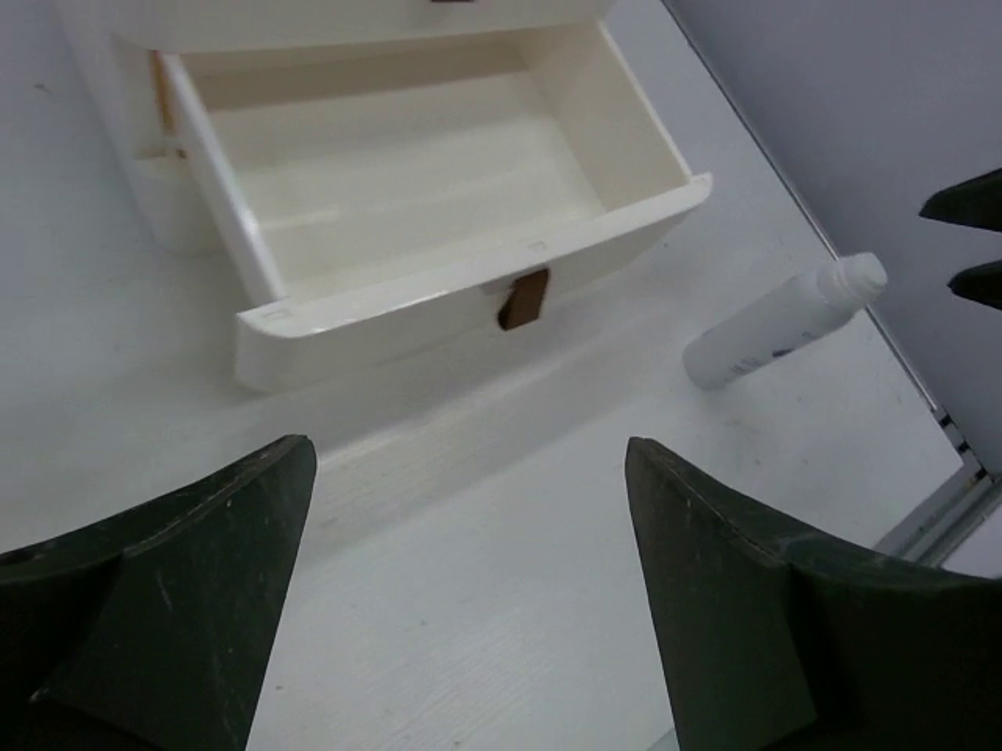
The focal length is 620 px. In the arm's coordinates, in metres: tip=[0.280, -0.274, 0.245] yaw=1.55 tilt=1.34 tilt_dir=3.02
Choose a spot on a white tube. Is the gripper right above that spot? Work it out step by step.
White tube: pixel (819, 301)
Where the gripper would land: (325, 570)
Error right in the image ≈ 0.261 m
Error up in the image ≈ 0.157 m
Image right, in the arm's axes = (cos(yaw), sin(yaw)) = (cos(1.55), sin(1.55)) = (0.021, 1.000)
Image up, in the arm's axes = (-sin(yaw), cos(yaw)) = (-1.000, 0.021)
Move = error right × image right + error up × image up = 0.261 × (0.021, 1.000) + 0.157 × (-1.000, 0.021) = (-0.152, 0.264) m
New position = tip + move = (0.280, -0.274) + (-0.152, 0.264) = (0.128, -0.010) m
Length of the move = √((-0.152)² + 0.264²) = 0.305 m
Lined up (within 0.02 m)? 0.305 ≥ 0.02, so no
